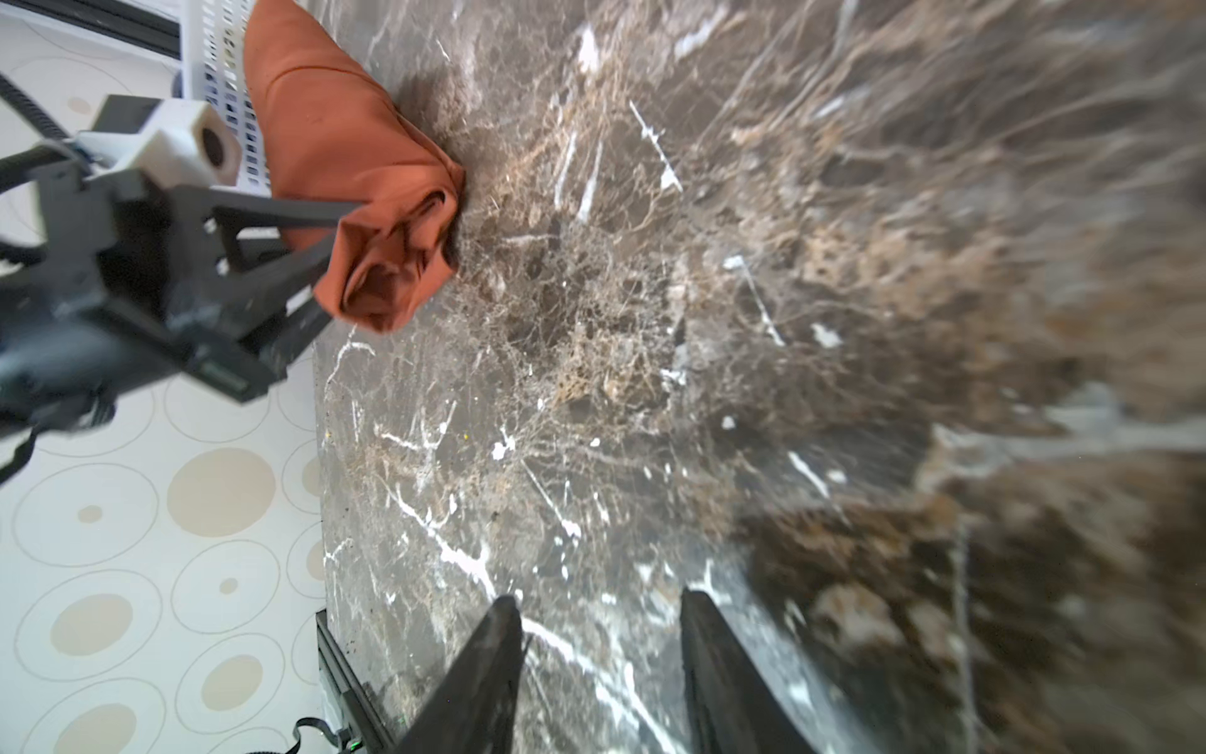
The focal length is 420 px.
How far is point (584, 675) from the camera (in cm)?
15.0
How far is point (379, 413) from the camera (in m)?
0.334
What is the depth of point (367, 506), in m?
0.369
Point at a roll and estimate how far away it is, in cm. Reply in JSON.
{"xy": [365, 177], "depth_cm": 20.8}
